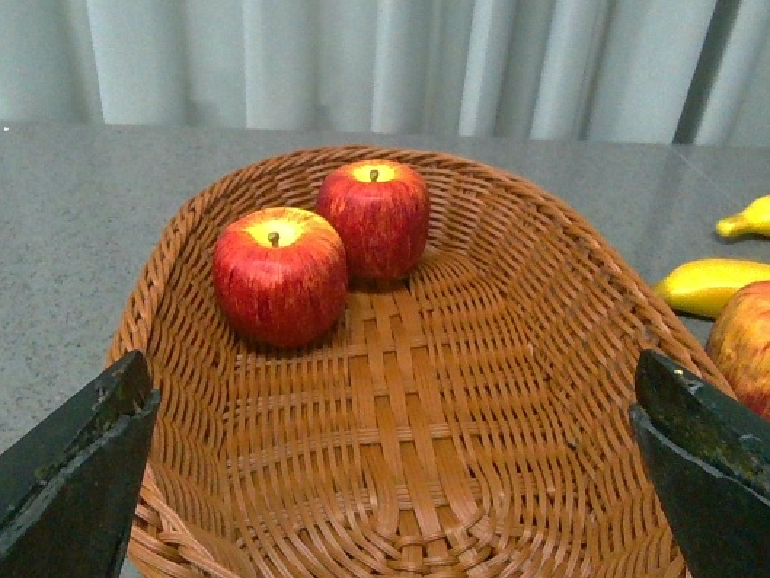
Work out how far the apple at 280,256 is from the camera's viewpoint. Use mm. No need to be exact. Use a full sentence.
The apple at 280,256 appears at a camera distance of 281 millimeters.
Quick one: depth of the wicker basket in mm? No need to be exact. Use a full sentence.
The distance from the camera to the wicker basket is 260 millimeters.
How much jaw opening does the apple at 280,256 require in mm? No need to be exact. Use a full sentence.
In reality, the apple at 280,256 is 67 millimeters wide.
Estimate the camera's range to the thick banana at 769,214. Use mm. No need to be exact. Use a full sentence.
In this image, the depth of the thick banana at 769,214 is roughly 441 millimeters.
